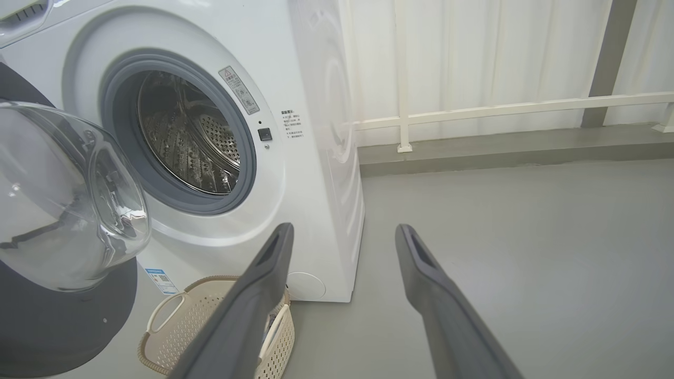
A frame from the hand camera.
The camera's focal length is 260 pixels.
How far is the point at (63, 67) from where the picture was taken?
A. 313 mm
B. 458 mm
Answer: B
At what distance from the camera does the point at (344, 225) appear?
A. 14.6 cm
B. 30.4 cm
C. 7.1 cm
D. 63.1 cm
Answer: D
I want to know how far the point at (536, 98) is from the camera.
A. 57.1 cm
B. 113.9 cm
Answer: B
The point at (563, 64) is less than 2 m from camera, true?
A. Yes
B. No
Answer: A
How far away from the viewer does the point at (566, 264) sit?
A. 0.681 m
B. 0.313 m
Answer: A
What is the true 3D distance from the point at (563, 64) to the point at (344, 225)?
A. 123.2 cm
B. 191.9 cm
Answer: A
